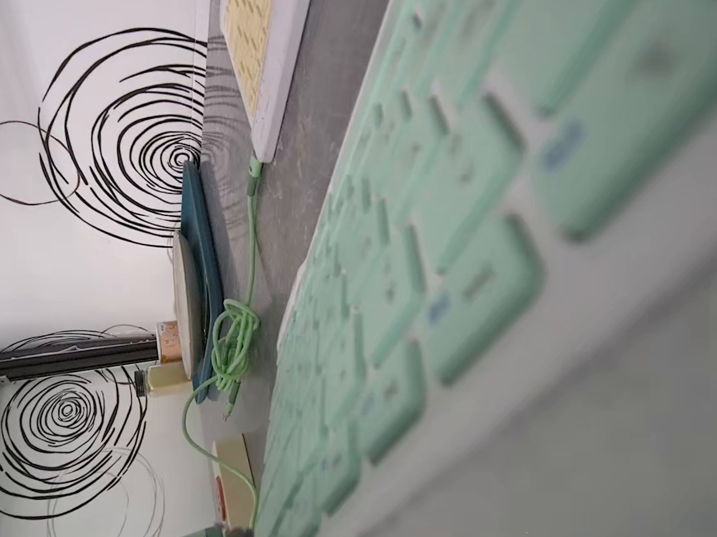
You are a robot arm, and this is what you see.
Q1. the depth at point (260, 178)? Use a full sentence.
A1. In this image, the depth of point (260, 178) is roughly 27.5 centimeters.

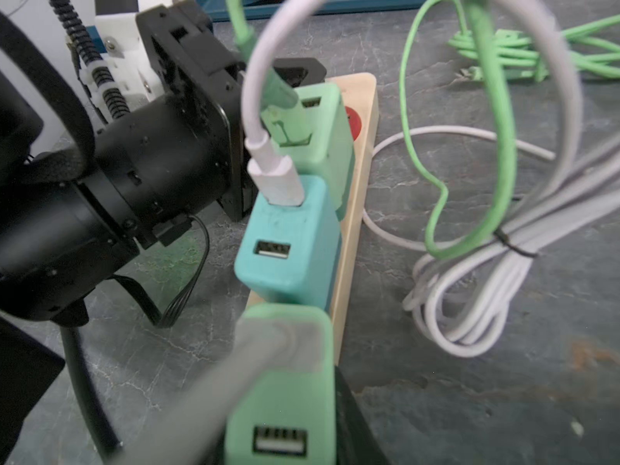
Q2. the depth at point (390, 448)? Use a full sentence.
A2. In this image, the depth of point (390, 448) is roughly 12.3 centimeters.

